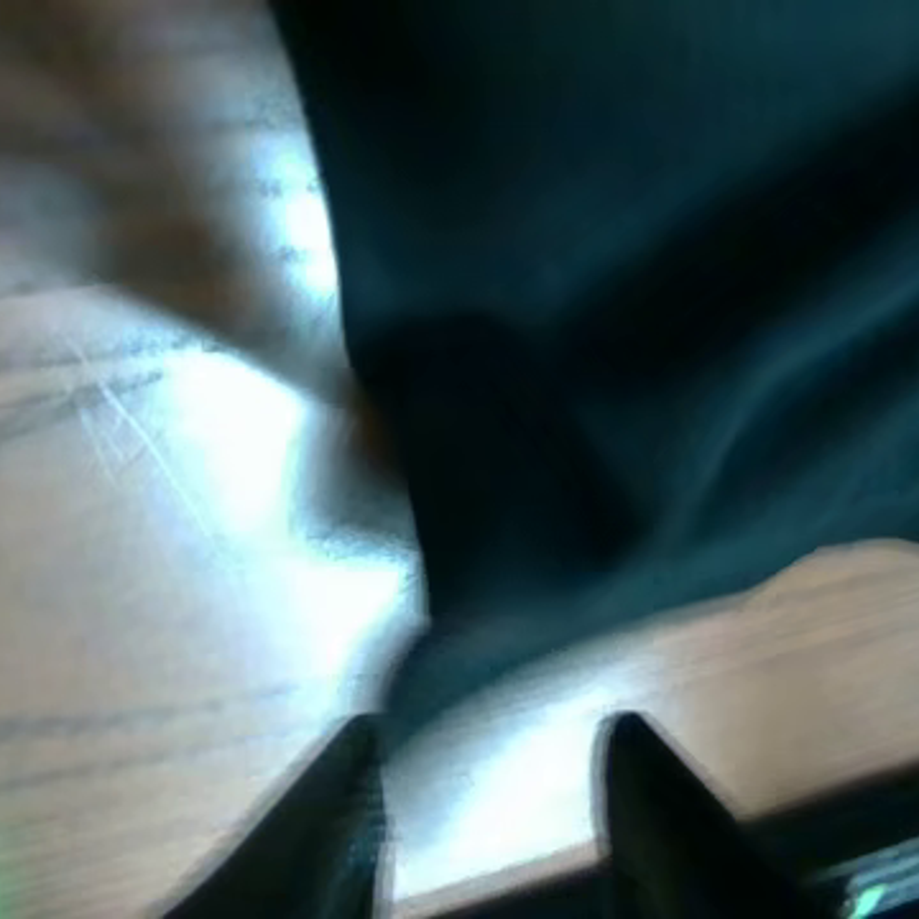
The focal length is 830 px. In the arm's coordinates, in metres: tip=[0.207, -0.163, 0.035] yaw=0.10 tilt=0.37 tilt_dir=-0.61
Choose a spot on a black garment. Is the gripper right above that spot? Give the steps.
Black garment: pixel (810, 266)
Spot straight below the gripper: (409, 499)
Error right in the picture ≈ 0.060 m
Error up in the picture ≈ 0.033 m
Picture right, in the arm's axes = (cos(yaw), sin(yaw)) = (cos(0.10), sin(0.10)) = (0.995, 0.100)
Picture up, in the arm's axes = (-sin(yaw), cos(yaw)) = (-0.100, 0.995)
Move = error right × picture right + error up × picture up = 0.060 × (0.995, 0.100) + 0.033 × (-0.100, 0.995) = (0.056, 0.039) m
Target = tip + move = (0.207, -0.163) + (0.056, 0.039) = (0.263, -0.124) m
Distance to move = √(0.056² + 0.039²) = 0.068 m
Lined up (within 0.02 m)? 0.068 ≥ 0.02, so no
